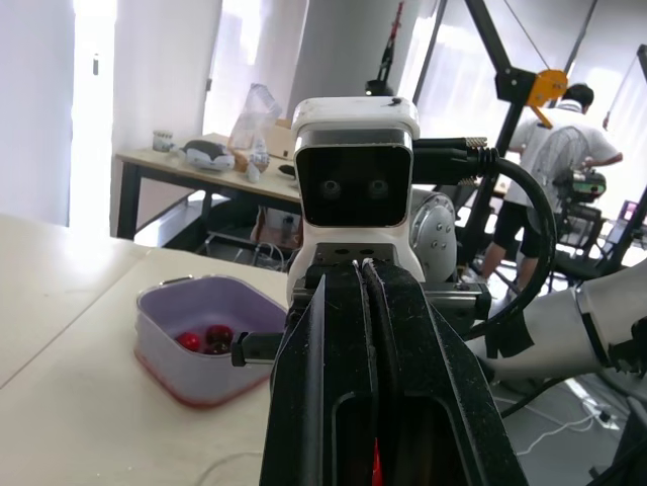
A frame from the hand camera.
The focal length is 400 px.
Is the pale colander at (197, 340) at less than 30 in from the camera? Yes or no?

Yes.

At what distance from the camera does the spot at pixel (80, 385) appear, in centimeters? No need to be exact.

39 cm.

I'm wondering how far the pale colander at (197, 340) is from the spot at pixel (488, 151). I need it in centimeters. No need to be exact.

39 cm.

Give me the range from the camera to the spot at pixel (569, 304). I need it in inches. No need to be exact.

12 in.

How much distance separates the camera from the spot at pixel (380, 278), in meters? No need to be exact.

0.08 m.

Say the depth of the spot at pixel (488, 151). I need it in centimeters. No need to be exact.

15 cm.

